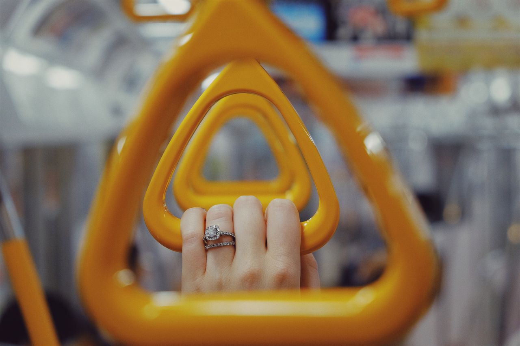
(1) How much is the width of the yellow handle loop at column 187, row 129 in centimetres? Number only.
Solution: 10.1
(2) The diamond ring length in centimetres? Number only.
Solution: 2.0
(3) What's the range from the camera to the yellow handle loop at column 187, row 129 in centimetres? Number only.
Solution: 42.9
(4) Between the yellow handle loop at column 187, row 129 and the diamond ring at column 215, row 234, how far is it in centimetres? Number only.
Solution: 7.0
